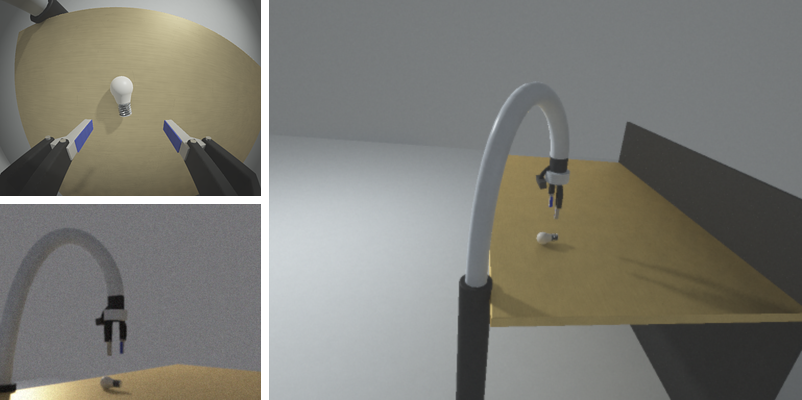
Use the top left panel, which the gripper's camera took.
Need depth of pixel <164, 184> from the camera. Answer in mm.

309 millimetres

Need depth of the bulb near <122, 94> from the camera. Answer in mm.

175 millimetres

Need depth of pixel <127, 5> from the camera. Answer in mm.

843 millimetres

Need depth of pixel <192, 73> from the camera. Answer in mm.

213 millimetres

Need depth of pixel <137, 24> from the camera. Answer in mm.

183 millimetres

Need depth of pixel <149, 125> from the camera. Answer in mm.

236 millimetres

